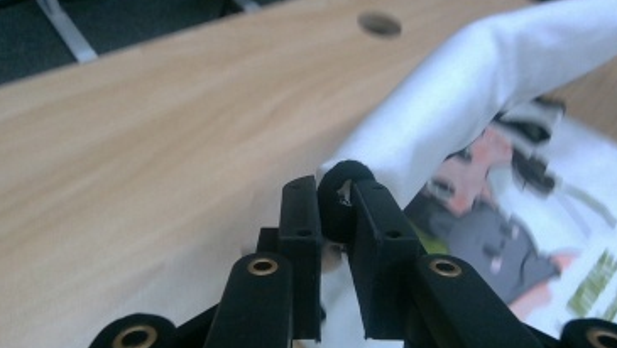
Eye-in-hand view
1. Say how far the surface at (443,281) is from the surface at (97,36).
About 170.9 centimetres.
2. At what distance from the camera does the surface at (612,186) appear?
About 29.5 centimetres.
3. Which object lies further away from the lens, the surface at (335,21) or the surface at (97,36)?
The surface at (97,36).
4. Estimate depth: the surface at (443,281).
About 6.6 centimetres.
5. what is distance of the surface at (38,228) to the camera
About 20.3 centimetres.
